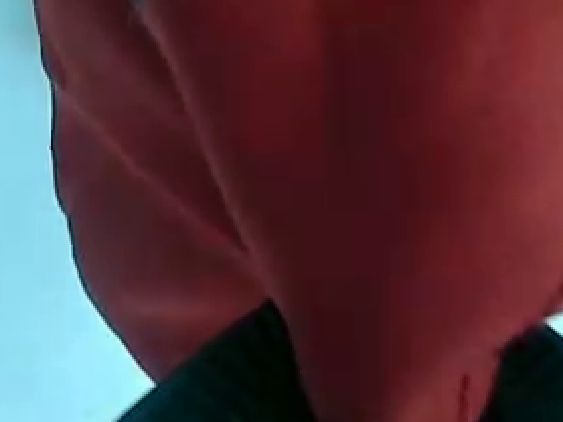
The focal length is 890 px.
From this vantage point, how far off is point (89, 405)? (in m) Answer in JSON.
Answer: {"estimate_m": 0.269}
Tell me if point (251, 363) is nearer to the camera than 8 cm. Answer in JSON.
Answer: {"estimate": false}
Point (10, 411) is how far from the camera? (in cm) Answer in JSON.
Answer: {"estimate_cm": 26.8}
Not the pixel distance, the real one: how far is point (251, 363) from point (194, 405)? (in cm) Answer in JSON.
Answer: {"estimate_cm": 1.0}
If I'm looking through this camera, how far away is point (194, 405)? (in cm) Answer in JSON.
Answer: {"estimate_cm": 10.6}
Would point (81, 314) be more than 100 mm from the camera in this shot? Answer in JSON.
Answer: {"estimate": true}
